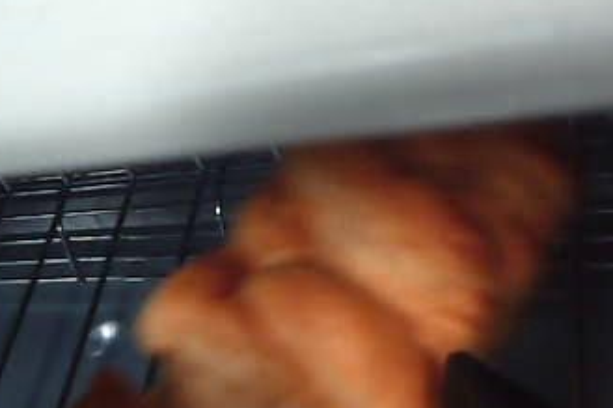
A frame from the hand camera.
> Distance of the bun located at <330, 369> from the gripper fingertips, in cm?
2.1 centimeters
